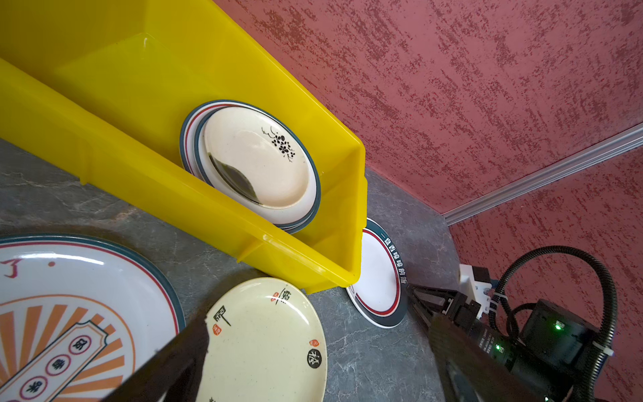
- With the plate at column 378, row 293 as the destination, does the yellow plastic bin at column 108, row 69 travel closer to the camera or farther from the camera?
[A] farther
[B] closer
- A
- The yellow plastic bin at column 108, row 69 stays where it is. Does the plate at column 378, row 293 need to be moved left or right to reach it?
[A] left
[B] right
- A
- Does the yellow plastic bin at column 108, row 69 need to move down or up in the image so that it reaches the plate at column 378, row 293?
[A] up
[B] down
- B
